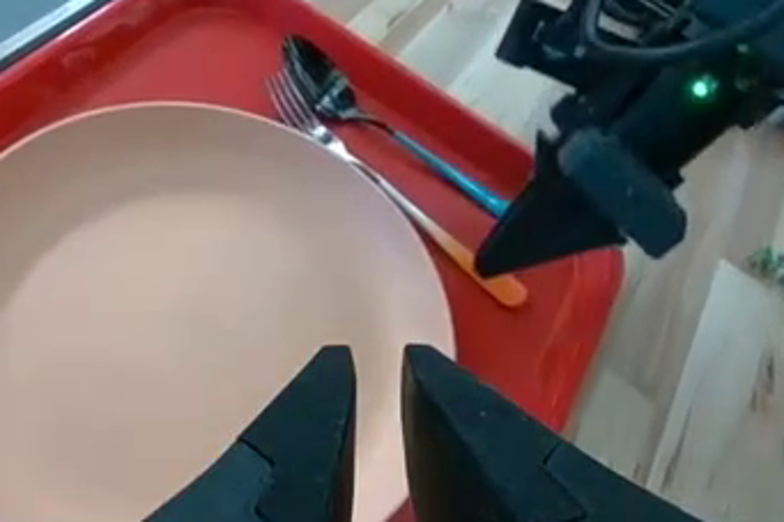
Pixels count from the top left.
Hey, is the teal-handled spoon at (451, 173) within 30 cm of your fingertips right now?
No.
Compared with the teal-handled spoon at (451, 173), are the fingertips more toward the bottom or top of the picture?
Bottom.
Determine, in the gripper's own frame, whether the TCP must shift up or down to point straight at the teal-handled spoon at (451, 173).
Down.
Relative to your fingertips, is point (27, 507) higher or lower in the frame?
Lower.
